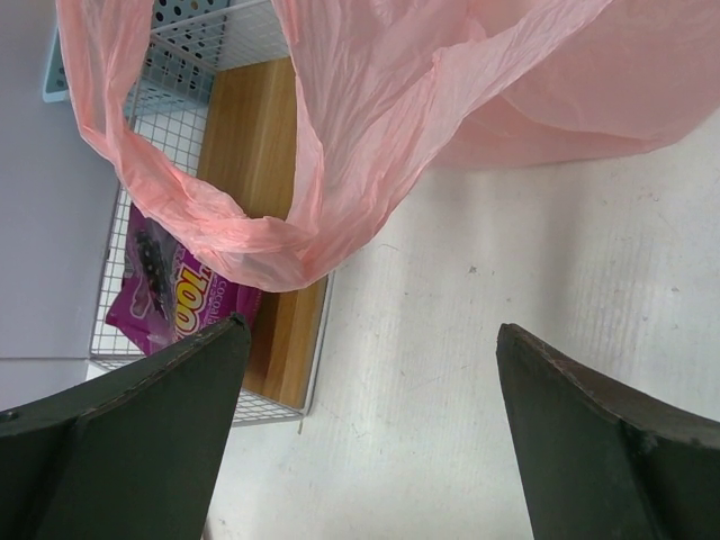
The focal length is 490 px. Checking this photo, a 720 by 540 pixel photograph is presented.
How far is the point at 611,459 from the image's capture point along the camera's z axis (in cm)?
7.1

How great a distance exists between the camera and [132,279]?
43.1 centimetres

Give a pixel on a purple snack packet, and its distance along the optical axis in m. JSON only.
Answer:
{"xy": [165, 297], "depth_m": 0.382}

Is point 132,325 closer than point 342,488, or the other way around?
point 342,488

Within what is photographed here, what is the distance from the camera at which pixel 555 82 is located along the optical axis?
28.1 centimetres

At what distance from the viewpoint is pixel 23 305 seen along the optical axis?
0.585 metres

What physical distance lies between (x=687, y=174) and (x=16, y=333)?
2.214 ft

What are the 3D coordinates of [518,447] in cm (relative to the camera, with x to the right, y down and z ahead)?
(4.1, 4.6, 12.3)

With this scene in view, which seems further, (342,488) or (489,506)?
(342,488)

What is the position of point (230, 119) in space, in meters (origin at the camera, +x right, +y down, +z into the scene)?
(-0.123, -0.144, 0.474)

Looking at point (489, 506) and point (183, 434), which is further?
point (489, 506)

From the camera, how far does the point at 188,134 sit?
1.703ft

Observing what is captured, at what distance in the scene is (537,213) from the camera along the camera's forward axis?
29.0 cm

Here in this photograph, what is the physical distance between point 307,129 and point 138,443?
0.439ft

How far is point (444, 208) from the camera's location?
33.0 cm

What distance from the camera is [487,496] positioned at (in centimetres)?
28.6

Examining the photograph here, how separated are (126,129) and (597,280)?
0.238 metres

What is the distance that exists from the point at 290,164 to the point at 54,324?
405 millimetres
